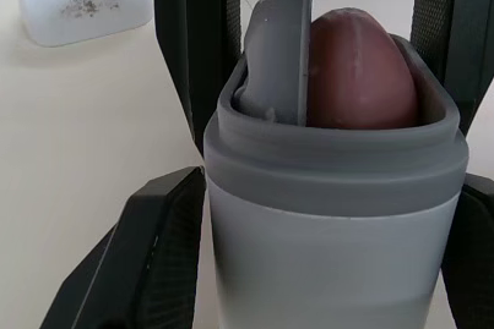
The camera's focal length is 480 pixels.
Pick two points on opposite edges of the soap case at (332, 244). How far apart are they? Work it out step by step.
True span: about 4.0 cm
Edge pixels: (215, 254), (448, 235)
Apparent span = sqrt((448 - 215)^2 + (254 - 235)^2) = 234 px
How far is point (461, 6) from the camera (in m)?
0.095
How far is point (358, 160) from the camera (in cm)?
6.8
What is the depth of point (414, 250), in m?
0.075
